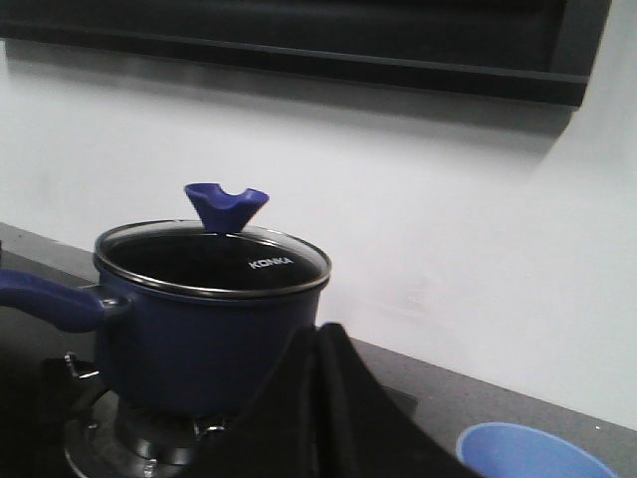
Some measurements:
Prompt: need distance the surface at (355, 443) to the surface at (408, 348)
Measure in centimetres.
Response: 54.0

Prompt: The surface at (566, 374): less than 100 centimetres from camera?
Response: yes

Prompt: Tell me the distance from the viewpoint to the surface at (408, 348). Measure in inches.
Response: 22.8

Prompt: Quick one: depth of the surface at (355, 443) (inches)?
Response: 2.5

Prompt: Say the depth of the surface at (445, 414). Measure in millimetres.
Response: 482

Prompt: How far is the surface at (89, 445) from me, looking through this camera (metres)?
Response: 0.333

